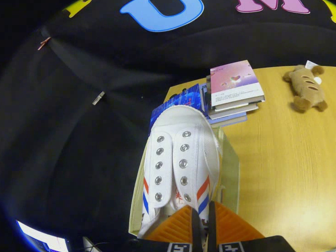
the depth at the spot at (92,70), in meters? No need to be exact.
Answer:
about 0.79 meters
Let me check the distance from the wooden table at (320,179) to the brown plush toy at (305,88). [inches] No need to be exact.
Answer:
about 12 inches
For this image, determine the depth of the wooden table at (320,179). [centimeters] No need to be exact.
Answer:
about 19 centimeters
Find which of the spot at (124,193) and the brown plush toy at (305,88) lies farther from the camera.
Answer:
the spot at (124,193)
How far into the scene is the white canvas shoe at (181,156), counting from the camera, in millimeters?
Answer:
about 135 millimeters
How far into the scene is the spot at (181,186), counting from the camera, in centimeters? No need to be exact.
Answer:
about 12 centimeters
